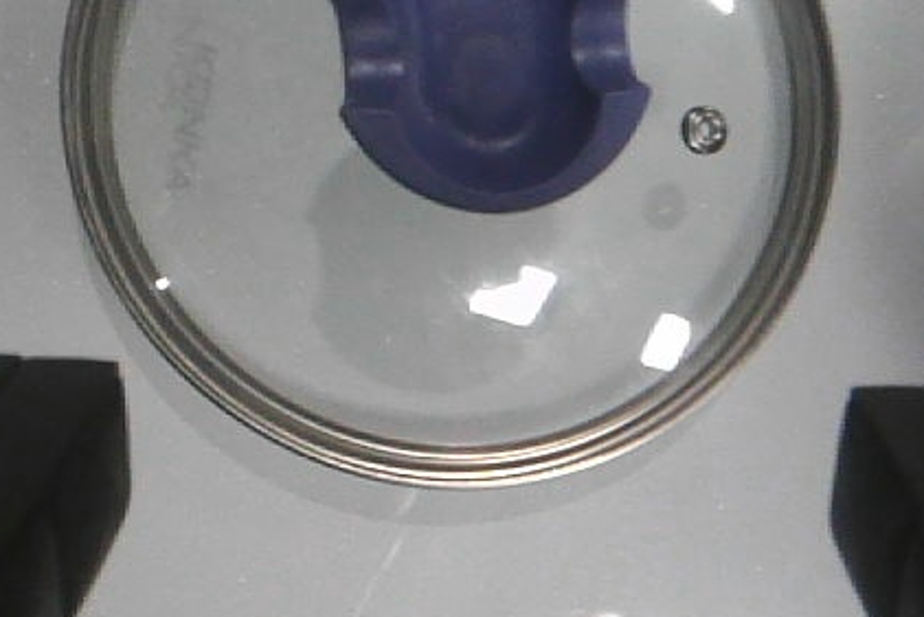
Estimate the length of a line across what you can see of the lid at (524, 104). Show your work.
Physical size: about 17.4 cm
Edges: (64, 104), (832, 104)
Size in the image = 832 - 64 = 768 px
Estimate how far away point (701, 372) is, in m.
0.247
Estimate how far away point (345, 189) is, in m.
0.246
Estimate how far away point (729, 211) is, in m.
0.257
